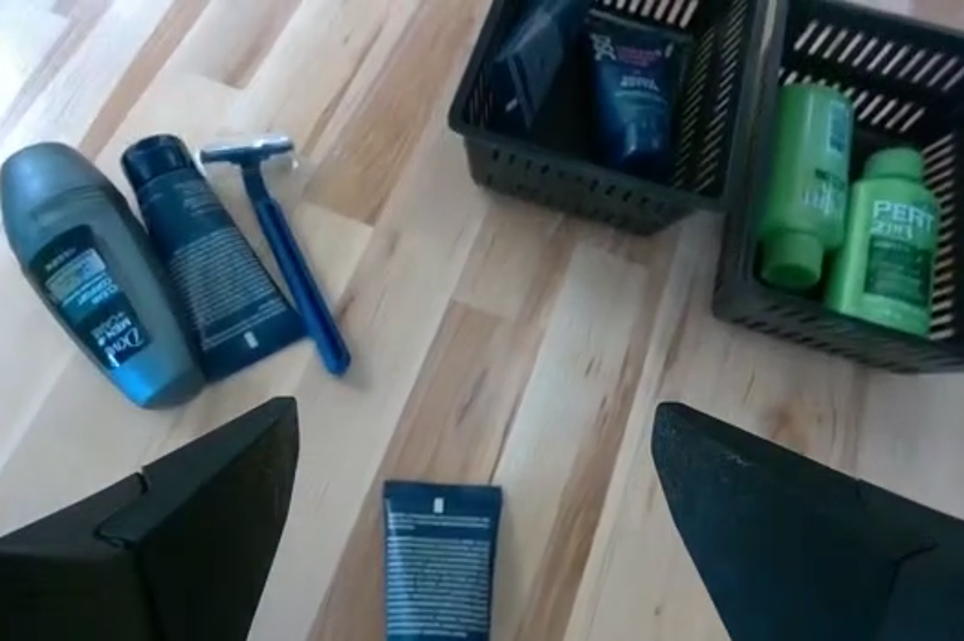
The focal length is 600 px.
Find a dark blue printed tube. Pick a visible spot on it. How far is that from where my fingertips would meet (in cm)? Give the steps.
Where the fingertips would meet: at (478, 438), depth ≈ 11.0 cm
Dark blue printed tube: at (442, 519), depth ≈ 22.2 cm
Forward = object depth − fingertip depth = 22.2 − 11.0 = 11.2 cm
Right of the fingertips ≈ -0.3 cm
Down from the fingertips ≈ 5.0 cm
Total distance = √(forward² + right² + down²) = √(11.2² + (-0.3)² + 5.0²) = 12.3 cm
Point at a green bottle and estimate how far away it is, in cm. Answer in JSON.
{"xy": [882, 271], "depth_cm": 24.5}
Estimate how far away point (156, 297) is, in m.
0.223
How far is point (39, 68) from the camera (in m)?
0.291
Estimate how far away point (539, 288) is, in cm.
26.4
